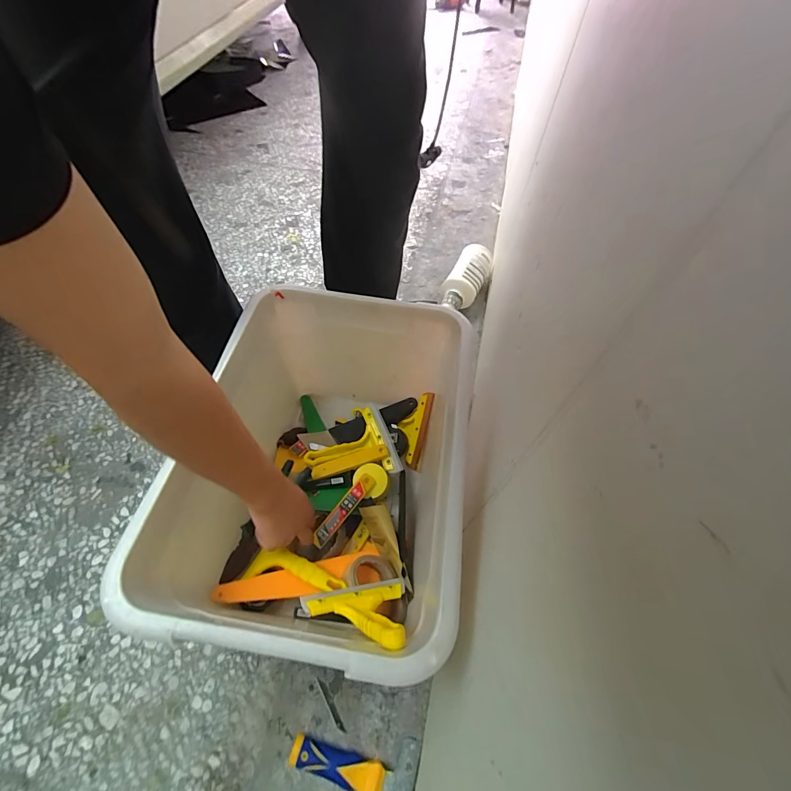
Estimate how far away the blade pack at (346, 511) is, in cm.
60.3
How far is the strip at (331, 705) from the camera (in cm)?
51.3
